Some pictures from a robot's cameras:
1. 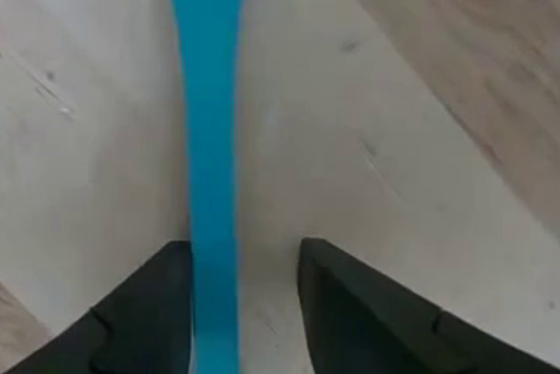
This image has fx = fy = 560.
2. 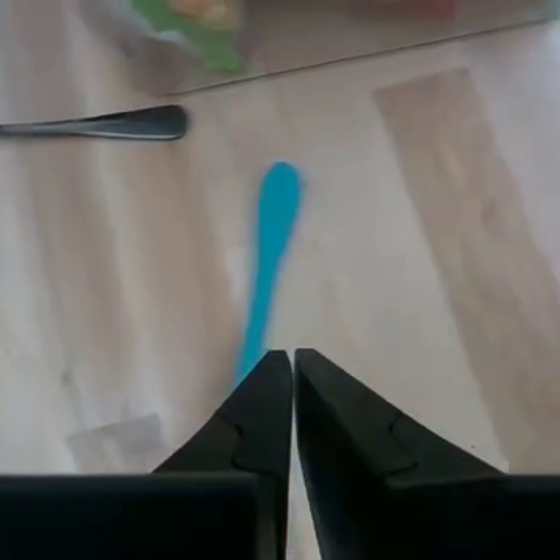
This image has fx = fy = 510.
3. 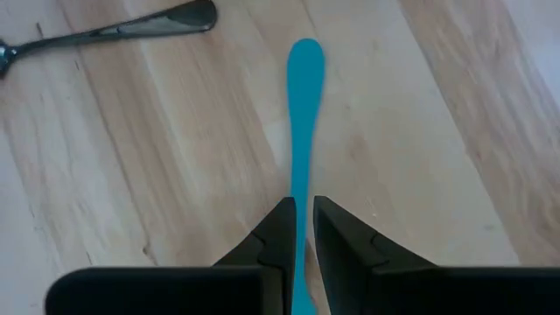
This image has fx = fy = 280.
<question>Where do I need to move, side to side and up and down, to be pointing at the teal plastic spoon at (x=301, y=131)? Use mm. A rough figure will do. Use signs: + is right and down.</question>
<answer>[+0, -20]</answer>
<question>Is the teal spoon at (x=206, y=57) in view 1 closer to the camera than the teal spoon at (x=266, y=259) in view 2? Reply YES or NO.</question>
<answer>YES</answer>
